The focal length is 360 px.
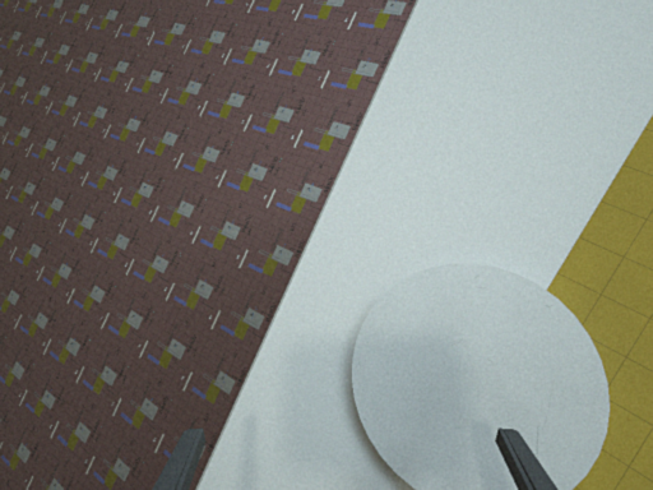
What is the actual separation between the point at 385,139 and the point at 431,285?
6.8 centimetres

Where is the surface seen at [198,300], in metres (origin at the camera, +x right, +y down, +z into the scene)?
(-0.445, 0.193, 1.259)

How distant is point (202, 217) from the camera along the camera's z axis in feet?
4.320

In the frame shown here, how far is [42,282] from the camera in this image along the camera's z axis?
1542 mm

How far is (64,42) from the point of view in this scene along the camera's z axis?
1.796 m

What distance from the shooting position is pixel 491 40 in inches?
6.10

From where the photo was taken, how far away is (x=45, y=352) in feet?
4.801

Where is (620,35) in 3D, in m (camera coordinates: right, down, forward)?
(0.112, -0.080, 0.138)

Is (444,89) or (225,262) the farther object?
(225,262)

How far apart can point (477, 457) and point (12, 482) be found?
198.5 centimetres

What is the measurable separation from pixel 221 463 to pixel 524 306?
5.67 inches

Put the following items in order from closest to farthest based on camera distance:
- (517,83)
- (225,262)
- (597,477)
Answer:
(597,477) → (517,83) → (225,262)

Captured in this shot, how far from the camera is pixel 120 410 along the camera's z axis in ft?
4.225

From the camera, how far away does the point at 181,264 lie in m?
1.310

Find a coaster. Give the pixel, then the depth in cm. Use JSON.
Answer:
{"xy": [477, 379], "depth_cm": 13.0}

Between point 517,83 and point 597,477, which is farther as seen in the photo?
point 517,83

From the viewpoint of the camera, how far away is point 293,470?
0.496 ft

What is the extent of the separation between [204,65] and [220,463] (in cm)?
158.1
